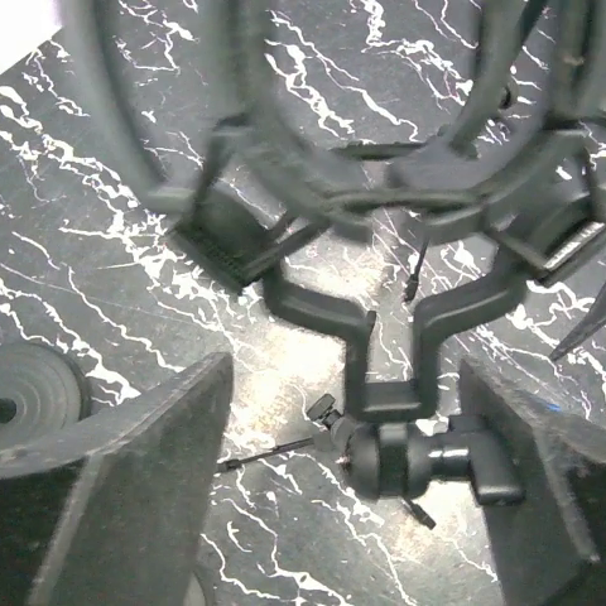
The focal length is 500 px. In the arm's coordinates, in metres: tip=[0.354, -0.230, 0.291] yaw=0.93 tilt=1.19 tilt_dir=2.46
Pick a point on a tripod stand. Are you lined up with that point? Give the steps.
Tripod stand: pixel (316, 410)
Going straight down, the gripper lands at: (310, 429)
Error right in the image ≈ 0.004 m
Error up in the image ≈ 0.014 m
Image right, in the arm's axes = (cos(yaw), sin(yaw)) = (cos(0.93), sin(0.93)) = (0.598, 0.802)
Image up, in the arm's axes = (-sin(yaw), cos(yaw)) = (-0.802, 0.598)
Move = error right · image right + error up · image up = 0.004 · (0.598, 0.802) + 0.014 · (-0.802, 0.598) = (-0.009, 0.012) m
Goal = tip + move = (0.354, -0.230) + (-0.009, 0.012) = (0.345, -0.218) m
Length of the move = √((-0.009)² + 0.012²) = 0.015 m
Lined up (within 0.02 m)? 0.015 < 0.02, so yes
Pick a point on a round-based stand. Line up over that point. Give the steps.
Round-based stand: pixel (24, 379)
Going straight down, the gripper lands at: (310, 429)
Error right in the image ≈ -0.222 m
Error up in the image ≈ 0.032 m
Image right, in the arm's axes = (cos(yaw), sin(yaw)) = (cos(0.93), sin(0.93)) = (0.598, 0.802)
Image up, in the arm's axes = (-sin(yaw), cos(yaw)) = (-0.802, 0.598)
Move = error right · image right + error up · image up = -0.222 · (0.598, 0.802) + 0.032 · (-0.802, 0.598) = (-0.158, -0.159) m
Goal = tip + move = (0.354, -0.230) + (-0.158, -0.159) = (0.196, -0.389) m
Length of the move = √((-0.158)² + (-0.159)²) = 0.224 m
Lined up already (within 0.02 m)? 0.224 ≥ 0.02, so no
